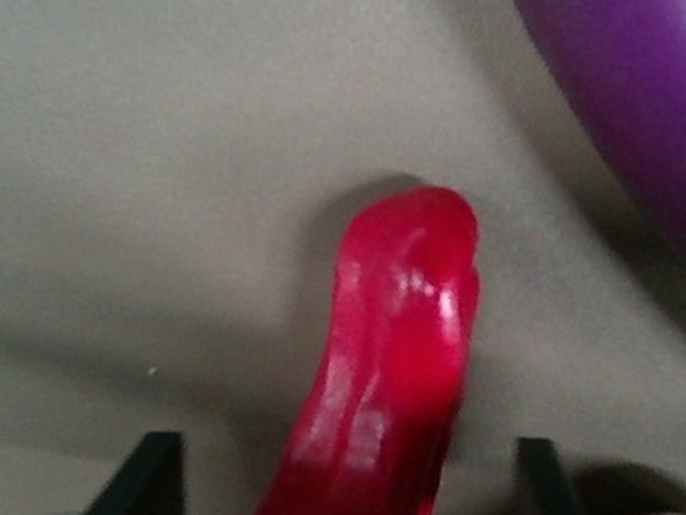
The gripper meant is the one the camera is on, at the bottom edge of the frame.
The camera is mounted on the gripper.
Operator: How far is the chili pepper at (362,479) from my fingertips, in inches? Just the number.
Robot: 1.1
